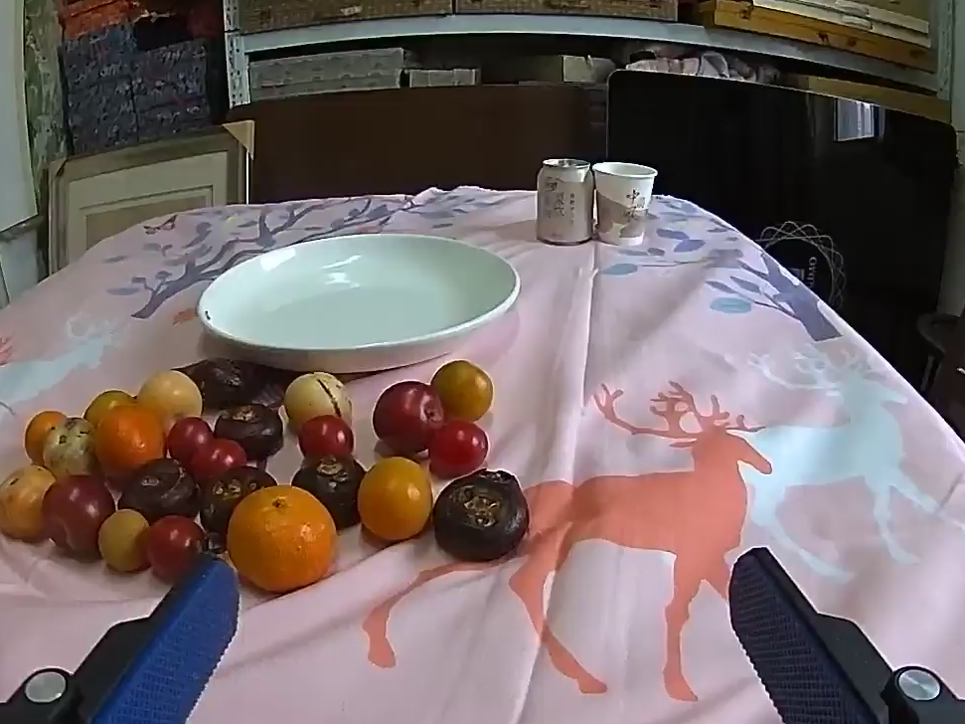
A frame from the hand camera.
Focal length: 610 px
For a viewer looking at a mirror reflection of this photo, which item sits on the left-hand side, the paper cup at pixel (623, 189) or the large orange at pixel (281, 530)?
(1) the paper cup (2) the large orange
1
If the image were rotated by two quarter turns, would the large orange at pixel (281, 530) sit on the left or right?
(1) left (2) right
2
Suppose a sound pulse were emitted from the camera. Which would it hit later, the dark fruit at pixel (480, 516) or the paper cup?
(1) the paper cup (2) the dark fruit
1
